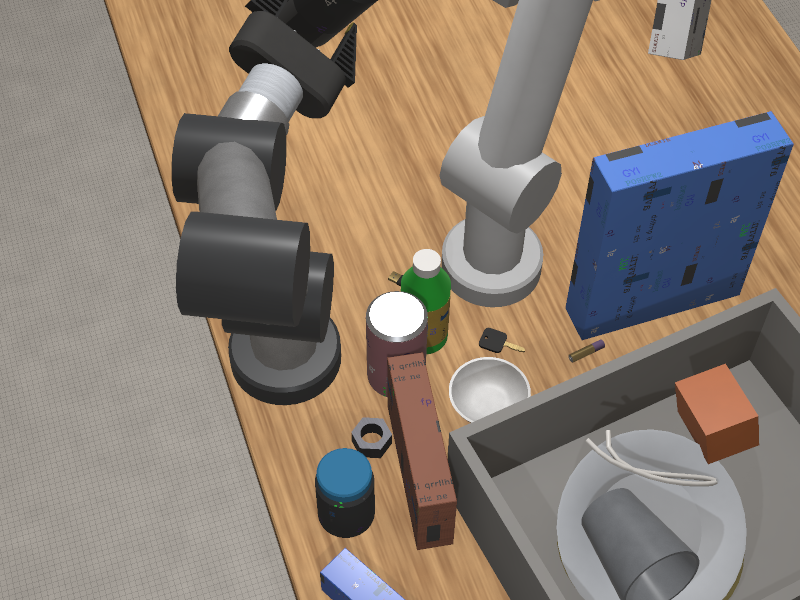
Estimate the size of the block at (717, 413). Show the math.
Actual size ≈ 8.8 cm
Opposite edges: (702, 372), (733, 454)
Apparent size = √((733 - 702)² + (454 - 372)²) = 88 px
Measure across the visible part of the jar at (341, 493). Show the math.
Actual size ≈ 5.8 cm
Opposite edges: (316, 493), (374, 493)
Apparent size = 374 - 316 = 58 px
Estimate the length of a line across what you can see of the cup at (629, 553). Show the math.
Actual size ≈ 7.2 cm
Opposite edges: (608, 575), (661, 522)
Apparent size = √((661 - 608)² + (575 - 522)²) = 75 px
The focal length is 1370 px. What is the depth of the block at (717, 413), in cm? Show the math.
Distance from the camera = focal length · actual size / apparent size = 1370 · 8.8 / 88 = 137.0 cm
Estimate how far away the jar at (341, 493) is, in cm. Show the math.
Distance from the camera = focal length · actual size / apparent size = 1370 · 5.8 / 58 = 137.0 cm
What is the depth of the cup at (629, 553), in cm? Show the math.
Distance from the camera = focal length · actual size / apparent size = 1370 · 7.2 / 75 = 131.5 cm
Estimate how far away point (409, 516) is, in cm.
144.9
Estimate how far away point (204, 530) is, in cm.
218.7
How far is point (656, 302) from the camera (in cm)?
156.6
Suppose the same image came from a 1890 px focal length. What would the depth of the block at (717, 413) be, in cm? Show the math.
Distance from the camera = focal length · actual size / apparent size = 1890 · 8.8 / 88 = 189.0 cm
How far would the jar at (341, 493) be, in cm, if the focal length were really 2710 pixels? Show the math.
Distance from the camera = focal length · actual size / apparent size = 2710 · 5.8 / 58 = 271.0 cm
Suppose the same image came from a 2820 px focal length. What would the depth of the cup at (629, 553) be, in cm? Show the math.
Distance from the camera = focal length · actual size / apparent size = 2820 · 7.2 / 75 = 270.7 cm
